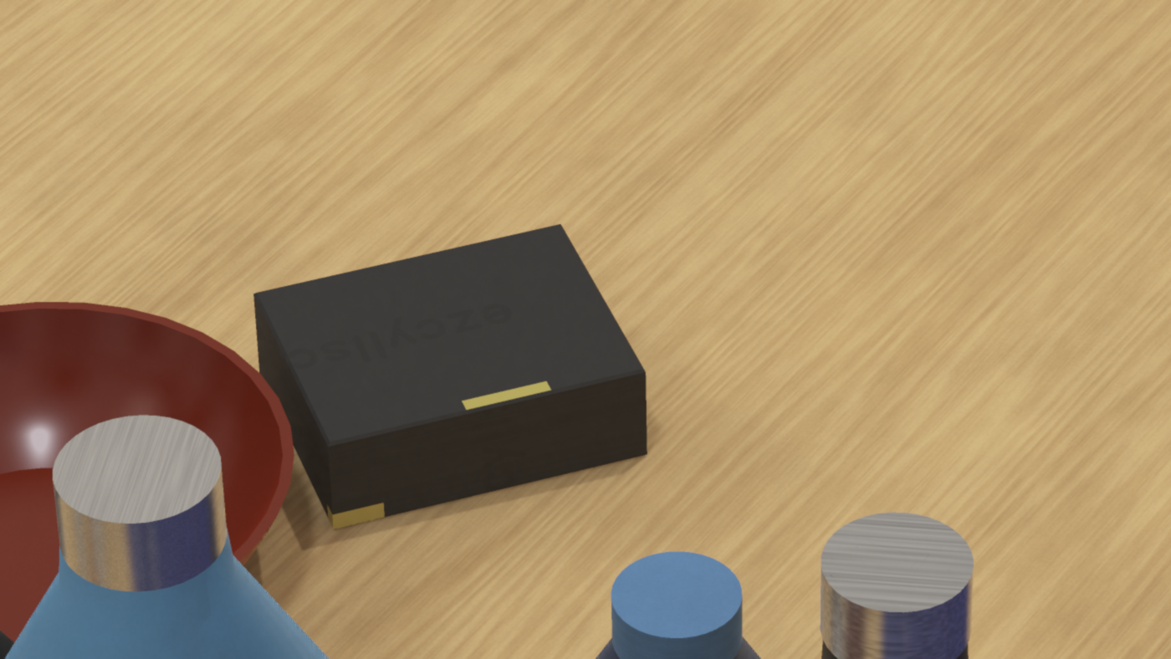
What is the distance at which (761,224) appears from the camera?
1.496m

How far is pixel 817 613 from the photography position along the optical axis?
4.475 ft

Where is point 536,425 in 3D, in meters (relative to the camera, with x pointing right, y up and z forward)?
(-0.013, -0.026, 1.395)

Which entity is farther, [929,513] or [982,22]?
[982,22]

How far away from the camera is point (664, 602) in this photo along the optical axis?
3.912 feet

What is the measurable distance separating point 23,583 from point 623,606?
9.44 inches

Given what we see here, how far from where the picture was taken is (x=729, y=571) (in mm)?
1200

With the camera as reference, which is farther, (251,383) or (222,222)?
(222,222)

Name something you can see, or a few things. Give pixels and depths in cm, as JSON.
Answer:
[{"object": "box", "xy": [451, 375], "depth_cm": 139.7}]

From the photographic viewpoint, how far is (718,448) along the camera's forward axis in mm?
1417

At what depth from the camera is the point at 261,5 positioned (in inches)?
62.46

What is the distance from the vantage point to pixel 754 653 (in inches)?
47.70

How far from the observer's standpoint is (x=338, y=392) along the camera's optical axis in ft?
4.566

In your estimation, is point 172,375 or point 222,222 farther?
point 222,222

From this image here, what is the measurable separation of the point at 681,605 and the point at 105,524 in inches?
11.56

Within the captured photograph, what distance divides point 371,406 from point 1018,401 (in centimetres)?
18.0

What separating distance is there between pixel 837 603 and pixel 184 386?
1.363ft

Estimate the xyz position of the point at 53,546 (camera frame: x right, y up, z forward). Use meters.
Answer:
(-0.141, -0.057, 1.385)
